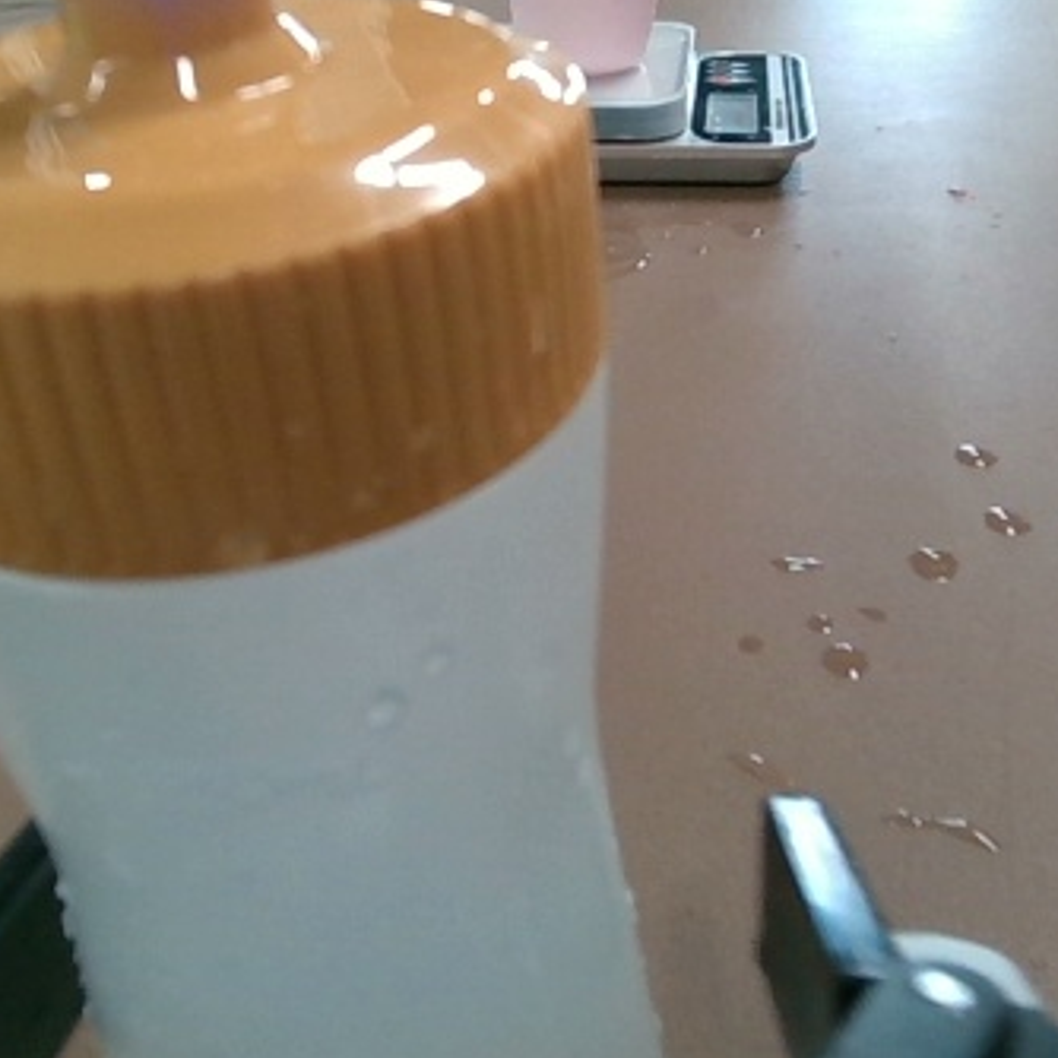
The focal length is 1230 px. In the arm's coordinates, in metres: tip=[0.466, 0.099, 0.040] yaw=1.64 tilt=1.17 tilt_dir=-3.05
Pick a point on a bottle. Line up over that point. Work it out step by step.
Bottle: pixel (302, 666)
Spot straight below the gripper: (481, 1051)
Offset right in the image ≈ 0.002 m
Offset up in the image ≈ -0.058 m, after correcting for the viewing angle (in raw pixels, the point is above the landing spot)
Image right, in the arm's axes = (cos(yaw), sin(yaw)) = (cos(1.64), sin(1.64)) = (-0.069, 0.998)
Image up, in the arm's axes = (-sin(yaw), cos(yaw)) = (-0.998, -0.069)
Move = offset right × image right + offset up × image up = 0.002 × (-0.069, 0.998) + (-0.058) × (-0.998, -0.069) = (0.058, 0.006) m
New position = tip + move = (0.466, 0.099) + (0.058, 0.006) = (0.524, 0.105) m
Distance to move = √(0.058² + 0.006²) = 0.058 m
Lined up before the move (within 0.02 m)? 0.058 ≥ 0.02, so no
